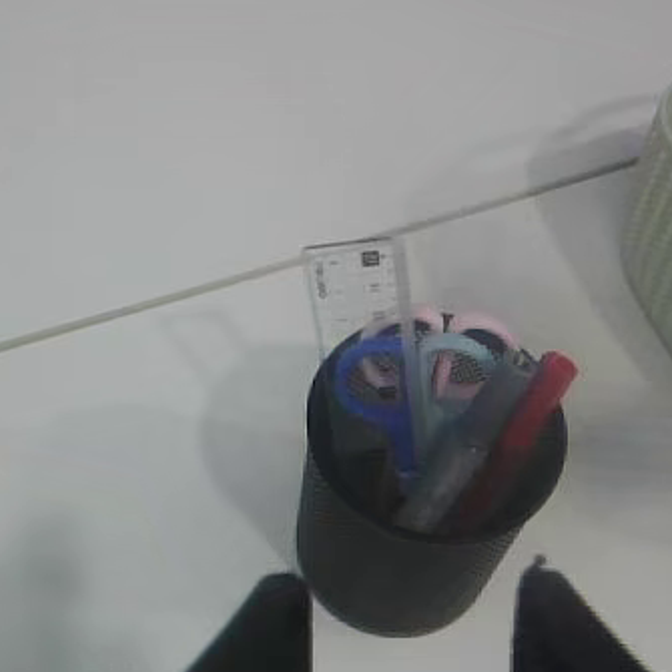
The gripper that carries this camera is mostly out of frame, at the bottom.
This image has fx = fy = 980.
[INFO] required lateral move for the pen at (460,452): right
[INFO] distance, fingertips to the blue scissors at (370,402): 18.7 cm
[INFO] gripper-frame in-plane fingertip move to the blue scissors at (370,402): left by 1.2 cm / down by 4.3 cm
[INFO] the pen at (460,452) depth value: 31.0 cm
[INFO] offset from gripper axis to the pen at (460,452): right by 1.7 cm / down by 5.9 cm
